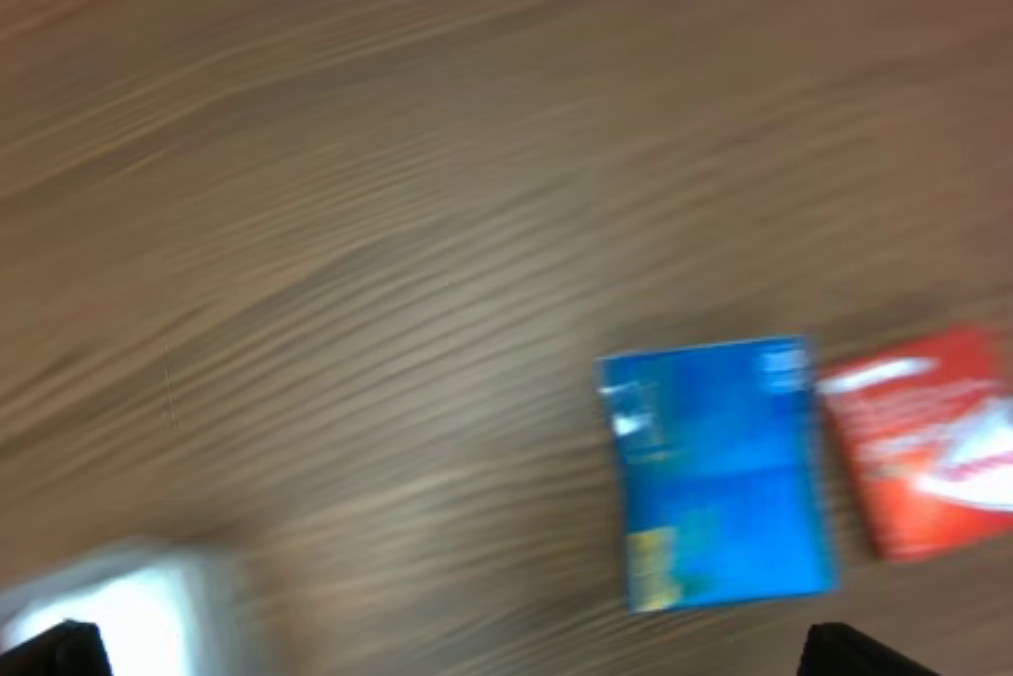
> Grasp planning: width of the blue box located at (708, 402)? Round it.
My estimate is 0.08m.
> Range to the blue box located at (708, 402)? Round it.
I'd say 0.31m.
